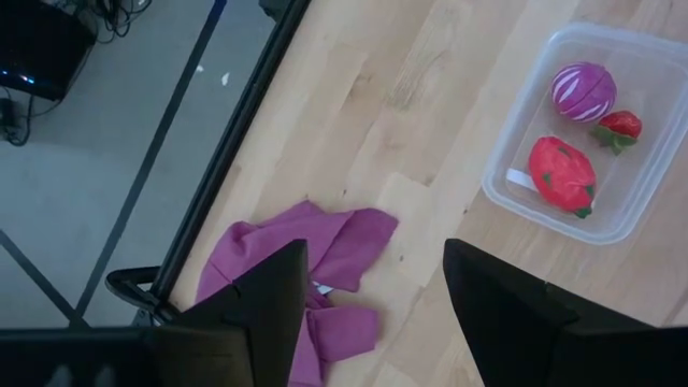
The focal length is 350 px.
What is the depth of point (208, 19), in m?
1.653
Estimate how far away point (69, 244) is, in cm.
186.7
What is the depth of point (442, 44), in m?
0.393
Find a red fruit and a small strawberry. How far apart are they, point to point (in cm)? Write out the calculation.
Red fruit: pixel (561, 171), depth ≈ 29.7 cm
Small strawberry: pixel (619, 126), depth ≈ 30.2 cm
Gap in the image plane ≈ 6.8 cm
Depth gap = 30.2 - 29.7 = 0.5 cm
Distance = √(gap in the image plane² + depth gap²) = √(6.8² + 0.5²) = 6.8 cm
